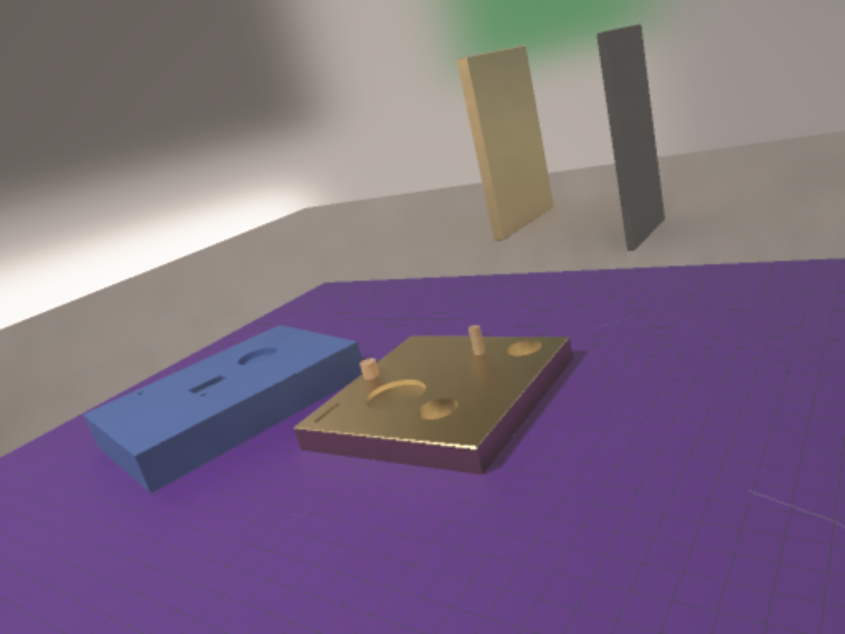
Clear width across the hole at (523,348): 2.5 cm
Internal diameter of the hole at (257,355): 3.3 cm
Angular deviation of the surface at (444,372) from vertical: 90°
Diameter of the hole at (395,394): 4.1 cm
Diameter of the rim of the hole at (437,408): 2.6 cm
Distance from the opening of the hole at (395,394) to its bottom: 0.4 cm
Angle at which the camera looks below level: 18°
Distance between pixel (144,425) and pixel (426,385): 20.1 cm
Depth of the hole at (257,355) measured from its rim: 0.6 cm
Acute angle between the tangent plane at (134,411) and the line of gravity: 90°
